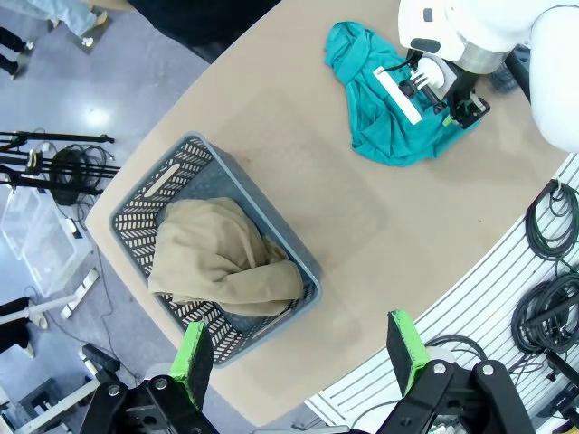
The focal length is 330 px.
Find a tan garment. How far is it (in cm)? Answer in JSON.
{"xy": [213, 257], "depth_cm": 43.6}
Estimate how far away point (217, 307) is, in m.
0.59
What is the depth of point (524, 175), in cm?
47.3
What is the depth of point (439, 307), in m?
0.65
